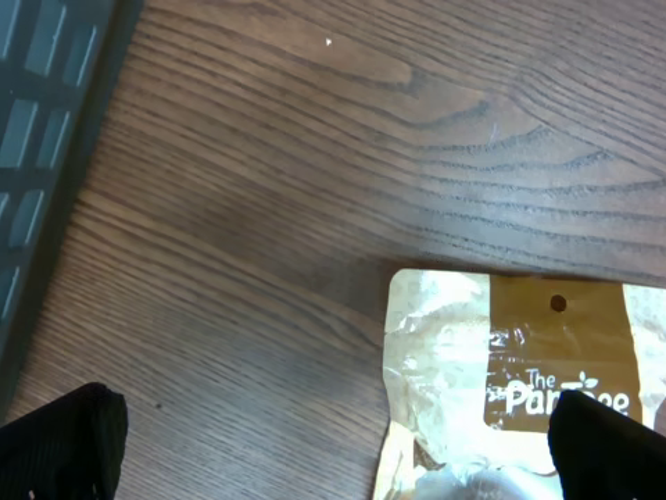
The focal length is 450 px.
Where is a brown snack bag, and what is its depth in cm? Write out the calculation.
Position in the image: (501, 340)
Edges: (386, 383), (660, 403)
Size in pixels = sqrt((660 - 386)^2 + (403 - 383)^2) = 275 px
Physical size: about 12.4 cm
Depth = focal length * physical size / size in pixels = 450 * 12.4 / 275 = 20.3 cm
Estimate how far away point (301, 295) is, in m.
0.238
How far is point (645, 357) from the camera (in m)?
0.200
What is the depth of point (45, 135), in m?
0.181
